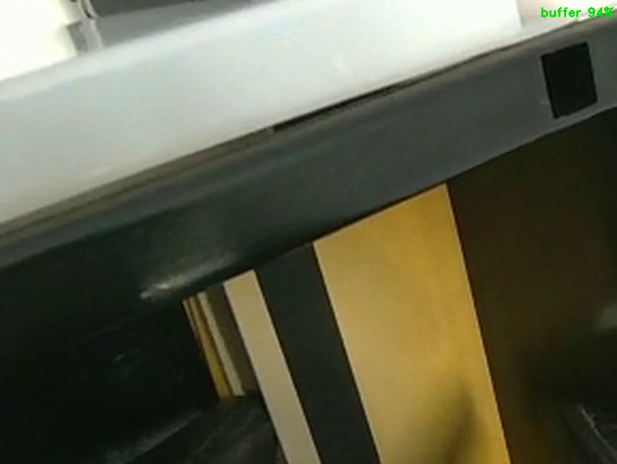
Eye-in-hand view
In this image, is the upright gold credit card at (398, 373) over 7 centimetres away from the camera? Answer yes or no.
Yes.
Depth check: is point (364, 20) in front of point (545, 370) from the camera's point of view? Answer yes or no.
Yes.
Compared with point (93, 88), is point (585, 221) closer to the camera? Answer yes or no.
No.
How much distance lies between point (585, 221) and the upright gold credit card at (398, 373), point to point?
They're about 4.9 centimetres apart.
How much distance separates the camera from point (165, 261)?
Estimated at 7.7 centimetres.
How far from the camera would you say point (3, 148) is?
Close to 7.5 centimetres.
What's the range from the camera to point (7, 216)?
Roughly 7.5 centimetres.
